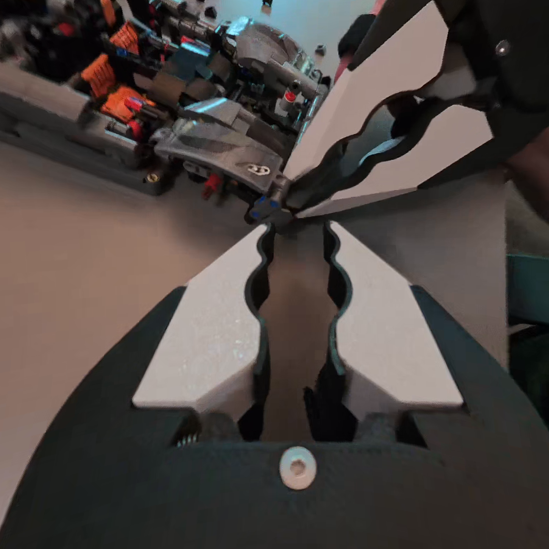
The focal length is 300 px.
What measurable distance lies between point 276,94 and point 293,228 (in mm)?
88

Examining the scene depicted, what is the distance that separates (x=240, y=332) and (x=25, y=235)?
146 mm

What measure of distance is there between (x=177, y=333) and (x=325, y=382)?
100 mm

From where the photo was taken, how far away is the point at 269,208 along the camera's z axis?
151 millimetres

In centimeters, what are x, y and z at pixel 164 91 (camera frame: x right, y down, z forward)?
(-5.6, -9.5, 15.8)

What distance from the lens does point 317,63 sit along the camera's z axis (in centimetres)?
25.2

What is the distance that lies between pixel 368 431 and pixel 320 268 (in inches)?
5.07

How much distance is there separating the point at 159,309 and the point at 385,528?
0.07m

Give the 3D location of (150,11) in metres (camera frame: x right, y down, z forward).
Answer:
(-0.074, -0.159, 0.182)

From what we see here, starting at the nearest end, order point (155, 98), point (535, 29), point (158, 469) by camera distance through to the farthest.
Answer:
1. point (158, 469)
2. point (535, 29)
3. point (155, 98)

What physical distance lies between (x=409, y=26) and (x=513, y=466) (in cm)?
15.0

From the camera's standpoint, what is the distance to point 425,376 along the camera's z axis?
0.07 meters

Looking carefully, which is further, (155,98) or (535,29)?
(155,98)

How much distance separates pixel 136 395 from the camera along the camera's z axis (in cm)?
6.8

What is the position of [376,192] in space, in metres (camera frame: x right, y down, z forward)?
(0.052, -0.041, 0.147)

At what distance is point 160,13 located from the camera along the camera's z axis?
18.3 centimetres

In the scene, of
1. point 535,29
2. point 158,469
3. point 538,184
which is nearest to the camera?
point 158,469

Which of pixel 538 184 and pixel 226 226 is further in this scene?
pixel 538 184

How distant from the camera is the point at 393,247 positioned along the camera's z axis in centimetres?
19.5

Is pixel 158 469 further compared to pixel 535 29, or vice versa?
pixel 535 29

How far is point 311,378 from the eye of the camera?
158 millimetres

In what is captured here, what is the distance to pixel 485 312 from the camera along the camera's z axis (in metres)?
0.19

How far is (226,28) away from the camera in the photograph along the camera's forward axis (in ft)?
0.60
